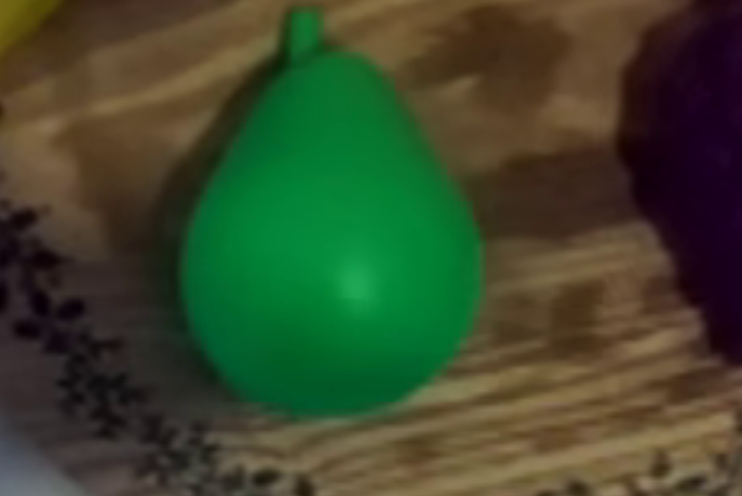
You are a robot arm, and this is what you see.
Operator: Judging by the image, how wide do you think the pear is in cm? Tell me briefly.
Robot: Around 6.7 cm, I'd say.
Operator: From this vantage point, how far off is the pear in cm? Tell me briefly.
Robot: Somewhere near 26.9 cm.
